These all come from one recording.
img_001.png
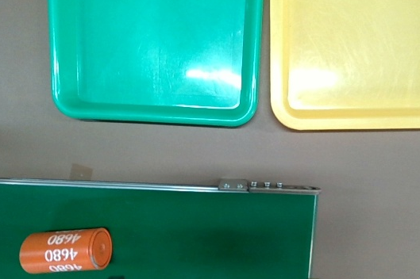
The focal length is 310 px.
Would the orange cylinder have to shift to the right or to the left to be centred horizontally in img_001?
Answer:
right
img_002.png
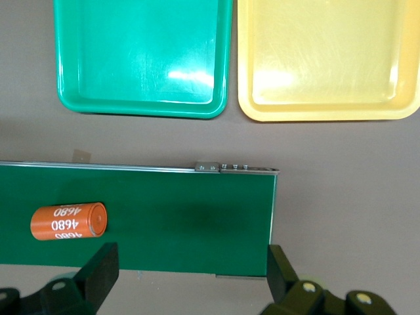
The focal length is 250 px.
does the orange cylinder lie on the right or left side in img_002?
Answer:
left
